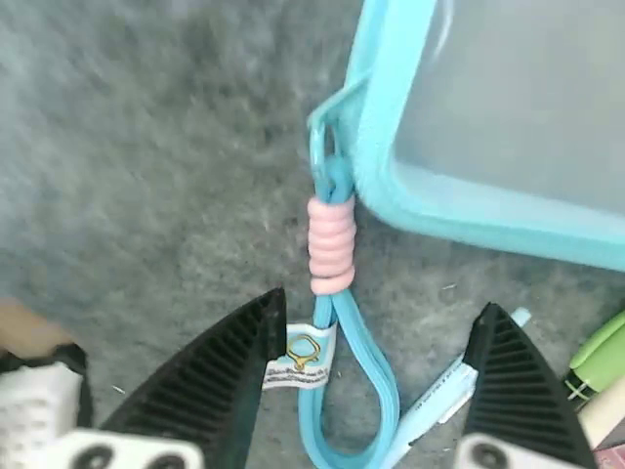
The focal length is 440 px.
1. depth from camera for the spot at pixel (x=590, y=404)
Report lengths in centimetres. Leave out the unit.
17.9
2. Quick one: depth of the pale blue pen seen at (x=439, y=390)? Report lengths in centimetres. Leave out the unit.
17.8
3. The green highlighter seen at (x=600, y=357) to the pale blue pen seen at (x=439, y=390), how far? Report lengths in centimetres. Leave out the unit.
6.0
